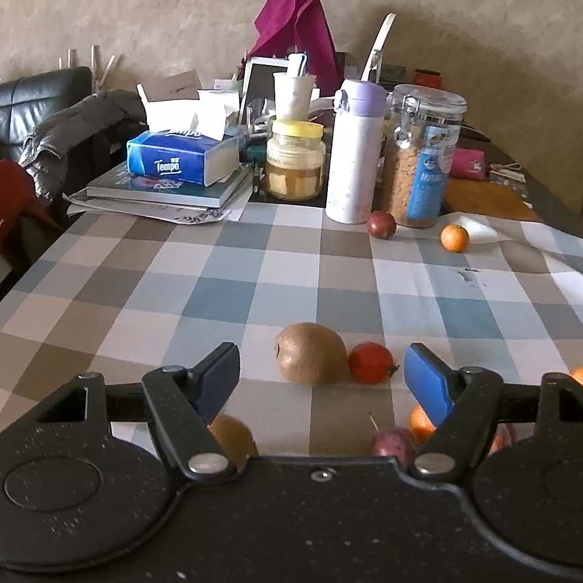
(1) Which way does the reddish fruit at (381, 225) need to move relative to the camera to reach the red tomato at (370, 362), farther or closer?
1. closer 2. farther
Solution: 1. closer
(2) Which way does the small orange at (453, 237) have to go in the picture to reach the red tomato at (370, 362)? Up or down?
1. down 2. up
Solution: 1. down
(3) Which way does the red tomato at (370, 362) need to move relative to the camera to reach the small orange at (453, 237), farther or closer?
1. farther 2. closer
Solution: 1. farther
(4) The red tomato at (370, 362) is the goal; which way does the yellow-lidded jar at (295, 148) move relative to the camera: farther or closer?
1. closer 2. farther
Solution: 1. closer
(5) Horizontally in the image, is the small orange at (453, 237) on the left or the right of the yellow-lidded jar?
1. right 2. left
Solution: 1. right
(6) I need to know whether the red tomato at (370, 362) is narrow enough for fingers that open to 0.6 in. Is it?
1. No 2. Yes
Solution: 1. No
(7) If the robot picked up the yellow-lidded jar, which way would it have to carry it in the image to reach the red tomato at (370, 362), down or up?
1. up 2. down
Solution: 2. down
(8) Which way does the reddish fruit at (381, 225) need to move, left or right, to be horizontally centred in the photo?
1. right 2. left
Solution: 2. left
